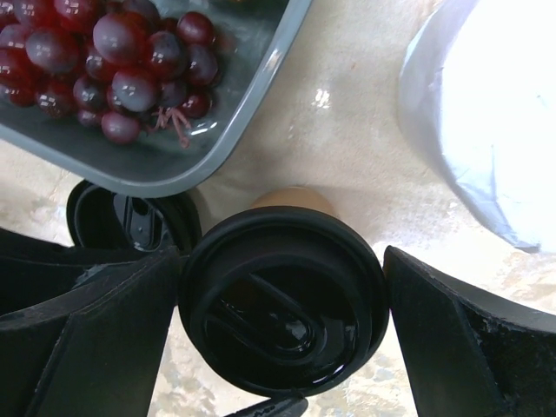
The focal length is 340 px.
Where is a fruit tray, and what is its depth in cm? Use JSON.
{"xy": [257, 30], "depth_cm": 19.9}
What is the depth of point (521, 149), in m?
0.10
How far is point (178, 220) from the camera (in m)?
0.21
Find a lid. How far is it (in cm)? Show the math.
Location: (282, 300)
Edges: (179, 306), (386, 296)
Apparent size = √((386 - 179)² + (306 - 296)²) = 207 px
Physical size ≈ 8.3 cm
Distance from the camera = focal length · physical size / apparent size = 340 · 8.3 / 207 = 13.6 cm
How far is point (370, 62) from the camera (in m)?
0.20
